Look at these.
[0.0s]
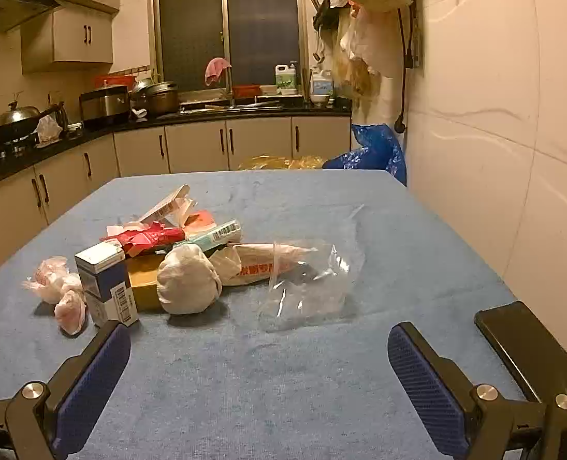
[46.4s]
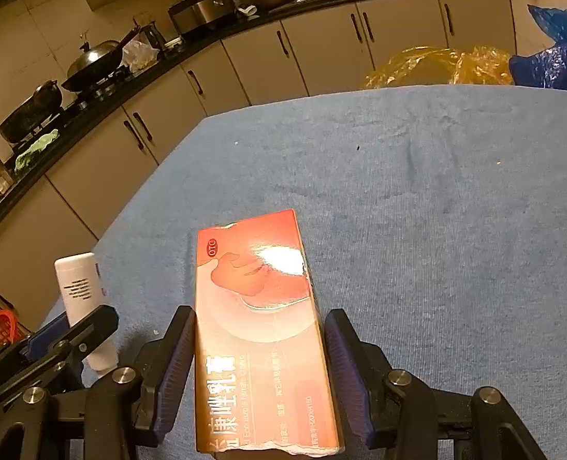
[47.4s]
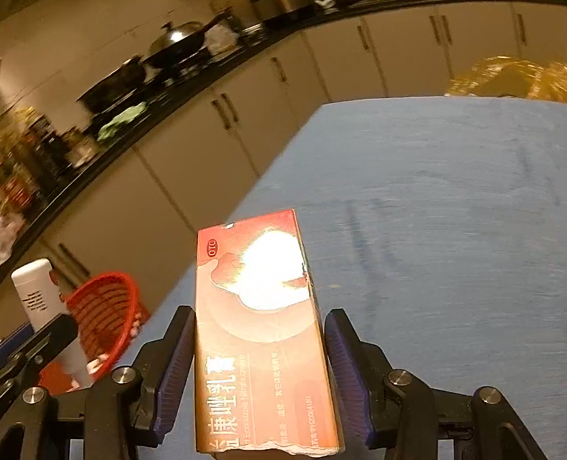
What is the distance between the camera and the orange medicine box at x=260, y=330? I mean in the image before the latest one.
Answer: 0.107 meters
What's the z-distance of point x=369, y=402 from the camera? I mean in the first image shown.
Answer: 0.198 meters
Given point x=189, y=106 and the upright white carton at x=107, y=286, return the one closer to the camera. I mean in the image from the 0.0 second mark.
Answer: the upright white carton at x=107, y=286
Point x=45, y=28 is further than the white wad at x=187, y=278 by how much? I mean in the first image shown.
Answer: 0.909 meters
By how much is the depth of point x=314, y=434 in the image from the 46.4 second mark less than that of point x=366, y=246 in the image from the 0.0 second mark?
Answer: 0.330 meters
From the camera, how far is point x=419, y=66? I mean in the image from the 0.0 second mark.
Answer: 0.732 meters
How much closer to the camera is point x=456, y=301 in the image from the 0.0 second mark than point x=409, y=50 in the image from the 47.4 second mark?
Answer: 0.950 meters
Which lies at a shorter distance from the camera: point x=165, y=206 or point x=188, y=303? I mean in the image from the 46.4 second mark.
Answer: point x=188, y=303
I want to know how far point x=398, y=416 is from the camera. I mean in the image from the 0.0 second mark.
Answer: 0.183 meters
